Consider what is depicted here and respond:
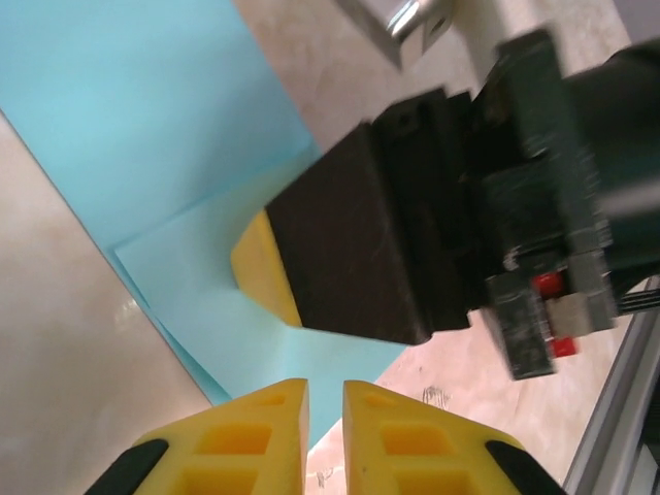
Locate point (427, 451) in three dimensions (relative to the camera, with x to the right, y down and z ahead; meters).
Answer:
(0.019, 0.036, 0.073)

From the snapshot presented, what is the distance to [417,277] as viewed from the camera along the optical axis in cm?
10.0

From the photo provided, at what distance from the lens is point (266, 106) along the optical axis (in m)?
0.166

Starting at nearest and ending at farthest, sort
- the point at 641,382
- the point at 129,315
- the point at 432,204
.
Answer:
the point at 432,204, the point at 129,315, the point at 641,382

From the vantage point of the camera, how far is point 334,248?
0.104 m

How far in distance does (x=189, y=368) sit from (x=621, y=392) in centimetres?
30.0

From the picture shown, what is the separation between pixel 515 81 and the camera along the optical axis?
0.074 m

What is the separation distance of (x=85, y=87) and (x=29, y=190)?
0.127 ft

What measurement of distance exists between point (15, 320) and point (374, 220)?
0.332 feet

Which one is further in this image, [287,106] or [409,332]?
[287,106]

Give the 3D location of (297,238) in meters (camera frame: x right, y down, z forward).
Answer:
(-0.007, -0.003, 0.109)

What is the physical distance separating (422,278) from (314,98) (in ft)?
0.373

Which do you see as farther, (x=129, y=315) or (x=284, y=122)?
(x=284, y=122)

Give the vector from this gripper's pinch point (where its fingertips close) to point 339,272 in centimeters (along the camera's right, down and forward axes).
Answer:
(0.3, -2.9, 1.1)

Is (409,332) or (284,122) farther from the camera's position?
(284,122)

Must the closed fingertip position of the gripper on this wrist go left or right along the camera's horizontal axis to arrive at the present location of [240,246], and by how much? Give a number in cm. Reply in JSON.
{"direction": "left", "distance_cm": 2.8}

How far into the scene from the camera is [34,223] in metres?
0.116

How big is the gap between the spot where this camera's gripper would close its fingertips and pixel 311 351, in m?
0.064

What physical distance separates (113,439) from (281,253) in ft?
0.243

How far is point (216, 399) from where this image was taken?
13.5 centimetres

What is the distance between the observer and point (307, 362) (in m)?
0.156

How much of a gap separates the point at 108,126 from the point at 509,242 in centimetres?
12.6

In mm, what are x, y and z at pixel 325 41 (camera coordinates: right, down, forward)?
(1, -99, 190)

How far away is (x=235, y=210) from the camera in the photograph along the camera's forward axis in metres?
0.151

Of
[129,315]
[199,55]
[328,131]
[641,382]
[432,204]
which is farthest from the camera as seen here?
[641,382]

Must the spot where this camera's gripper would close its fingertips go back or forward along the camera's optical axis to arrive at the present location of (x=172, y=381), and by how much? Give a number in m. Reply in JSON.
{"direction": "forward", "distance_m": 0.035}

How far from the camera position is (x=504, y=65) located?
75mm
